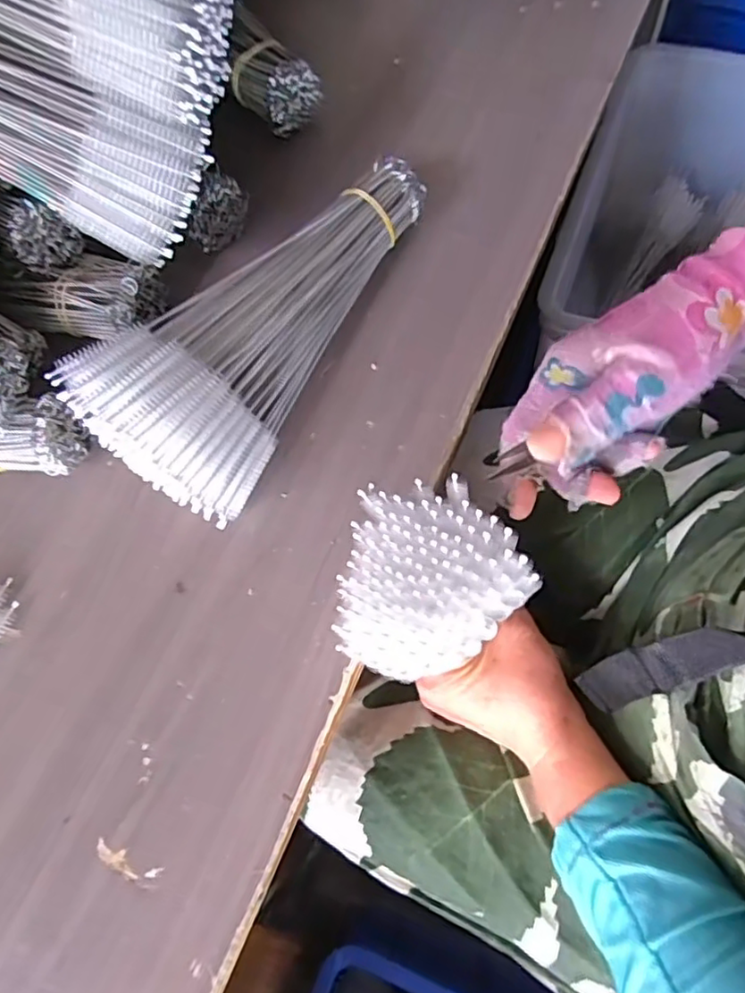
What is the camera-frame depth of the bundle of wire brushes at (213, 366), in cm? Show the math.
Edges: (69, 409), (425, 190)
True span parallel to the image plane ≈ 24.6 cm
Span in pixels = √((425 - 69)² + (409 - 190)²) = 418 px
Focal length ≈ 620 px
Depth = focal length · true span / span in pixels = 620 · 24.6 / 418 = 36.5 cm
